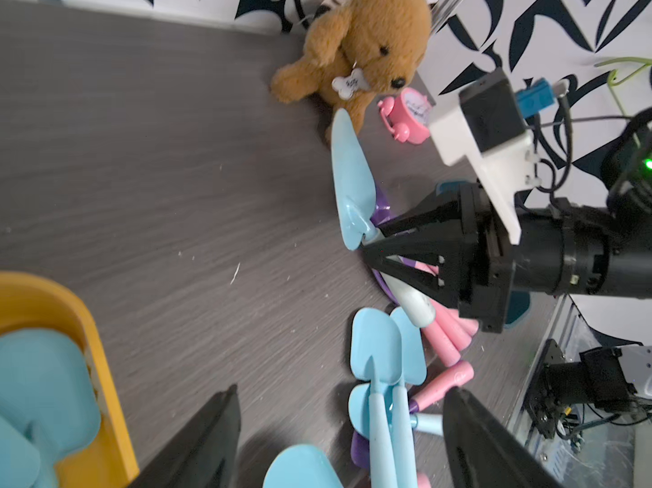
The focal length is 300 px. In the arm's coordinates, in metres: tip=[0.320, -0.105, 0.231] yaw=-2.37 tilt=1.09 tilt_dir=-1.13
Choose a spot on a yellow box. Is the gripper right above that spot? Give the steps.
Yellow box: at (104, 468)
Spot straight below the gripper: (199, 419)
Error right in the picture ≈ -0.058 m
Error up in the picture ≈ -0.027 m
Picture right, in the arm's axes = (cos(yaw), sin(yaw)) = (cos(-2.37), sin(-2.37)) = (-0.717, -0.697)
Picture up, in the arm's axes = (-sin(yaw), cos(yaw)) = (0.697, -0.717)
Move = error right × picture right + error up × picture up = -0.058 × (-0.717, -0.697) + (-0.027) × (0.697, -0.717) = (0.023, 0.060) m
Target = tip + move = (0.320, -0.105) + (0.023, 0.060) = (0.343, -0.045) m
Distance to move = √(0.023² + 0.060²) = 0.064 m
Lined up (within 0.02 m)? 0.064 ≥ 0.02, so no
